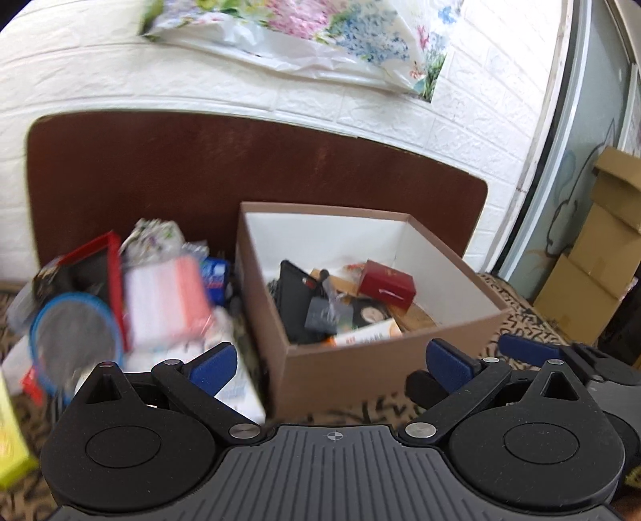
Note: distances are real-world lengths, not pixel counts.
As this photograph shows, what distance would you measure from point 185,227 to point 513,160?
77.3 centimetres

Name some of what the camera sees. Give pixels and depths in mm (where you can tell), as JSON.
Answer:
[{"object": "red box", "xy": [386, 282], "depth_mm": 425}, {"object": "black case", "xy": [294, 301], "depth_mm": 368}, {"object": "yellow-green box", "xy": [10, 441]}, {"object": "blue-rimmed round mirror", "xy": [74, 337]}, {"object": "brown cardboard box", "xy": [360, 373], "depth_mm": 263}, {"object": "pink-and-white pack", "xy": [167, 304], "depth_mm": 263}]

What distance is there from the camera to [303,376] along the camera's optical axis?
233mm

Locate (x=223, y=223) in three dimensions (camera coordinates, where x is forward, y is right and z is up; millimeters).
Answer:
(408, -157, 71)

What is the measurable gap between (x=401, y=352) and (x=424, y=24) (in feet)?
1.539

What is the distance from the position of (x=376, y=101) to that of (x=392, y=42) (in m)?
0.118

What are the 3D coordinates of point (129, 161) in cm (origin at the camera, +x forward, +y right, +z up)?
(30.4, -26.4, 14.4)

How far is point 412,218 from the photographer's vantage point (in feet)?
1.686

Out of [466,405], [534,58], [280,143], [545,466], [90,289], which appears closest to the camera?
[545,466]

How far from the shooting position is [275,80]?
0.349 metres

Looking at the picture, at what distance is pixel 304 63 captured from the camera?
32.4 centimetres

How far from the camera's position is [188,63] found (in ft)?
0.932

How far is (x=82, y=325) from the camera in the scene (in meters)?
0.195

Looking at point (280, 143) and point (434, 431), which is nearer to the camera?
point (434, 431)

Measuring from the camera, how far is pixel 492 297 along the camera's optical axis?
0.365 metres

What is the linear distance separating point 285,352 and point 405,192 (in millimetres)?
392

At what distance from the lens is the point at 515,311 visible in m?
0.583

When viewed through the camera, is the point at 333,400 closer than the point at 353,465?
No
